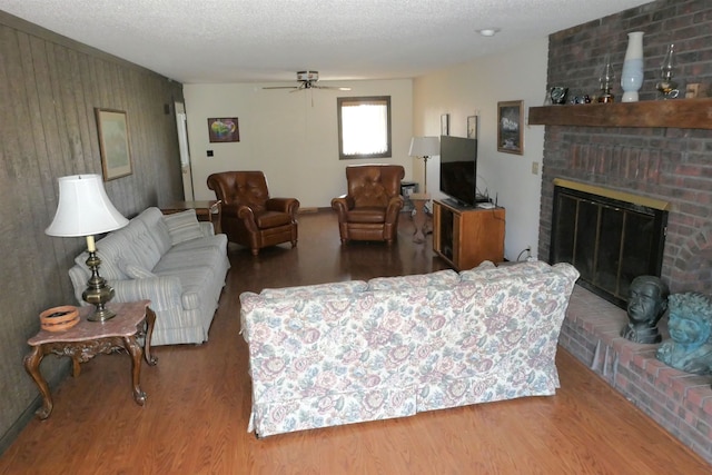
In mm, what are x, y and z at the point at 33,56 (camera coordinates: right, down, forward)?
(-2075, -1168, 3191)

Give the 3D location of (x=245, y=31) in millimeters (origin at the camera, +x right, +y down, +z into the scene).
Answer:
(-780, -1451, 3492)

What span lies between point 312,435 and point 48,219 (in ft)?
7.16

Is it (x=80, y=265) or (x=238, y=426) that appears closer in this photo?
(x=238, y=426)

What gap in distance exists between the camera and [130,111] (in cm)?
518

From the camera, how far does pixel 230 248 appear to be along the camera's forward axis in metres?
6.52

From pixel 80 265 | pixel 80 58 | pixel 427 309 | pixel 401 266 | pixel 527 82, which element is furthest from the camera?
pixel 401 266

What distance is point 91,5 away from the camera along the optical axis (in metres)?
2.69

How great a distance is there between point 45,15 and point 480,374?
326cm

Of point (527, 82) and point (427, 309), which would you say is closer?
point (427, 309)

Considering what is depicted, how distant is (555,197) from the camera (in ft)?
13.9

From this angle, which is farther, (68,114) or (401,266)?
(401,266)

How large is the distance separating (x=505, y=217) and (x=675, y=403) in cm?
295

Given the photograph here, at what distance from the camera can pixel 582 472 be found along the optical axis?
2293 mm

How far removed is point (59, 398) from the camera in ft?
10.0

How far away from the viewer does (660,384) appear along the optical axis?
2.59 m

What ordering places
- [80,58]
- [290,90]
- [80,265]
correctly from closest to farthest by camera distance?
[80,265] → [80,58] → [290,90]

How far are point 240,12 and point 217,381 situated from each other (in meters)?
2.28

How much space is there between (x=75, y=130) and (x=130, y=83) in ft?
5.54

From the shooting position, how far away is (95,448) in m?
2.57

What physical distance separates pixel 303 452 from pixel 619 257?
2.49m

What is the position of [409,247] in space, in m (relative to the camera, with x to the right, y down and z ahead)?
(0.69, 0.13, 6.34)

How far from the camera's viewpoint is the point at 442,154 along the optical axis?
6172 millimetres
